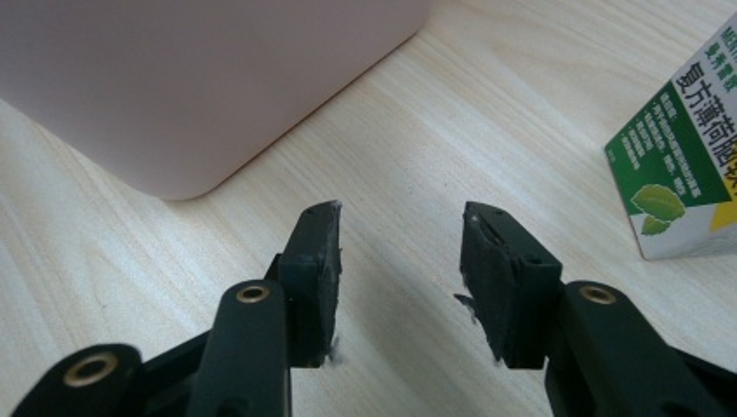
the surface at column 122, row 228 or the small green-white carton located at column 687, row 157 nearer to camera -> small green-white carton located at column 687, row 157
how far is it the surface at column 122, row 228 to the surface at column 497, row 398
Report lengths in centimeters. Number only. -> 14.0
Is the surface at column 145, row 205 nearer to the point the photo was taken from than the surface at column 497, row 398? True or false? -> false
